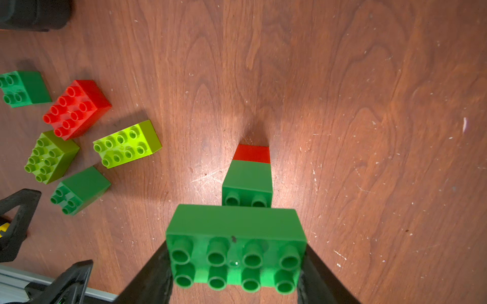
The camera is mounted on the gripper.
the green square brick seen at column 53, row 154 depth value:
20 cm
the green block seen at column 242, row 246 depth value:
8 cm
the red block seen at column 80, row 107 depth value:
17 cm
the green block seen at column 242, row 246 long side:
6 cm
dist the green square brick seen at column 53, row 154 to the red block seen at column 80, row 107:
8 cm
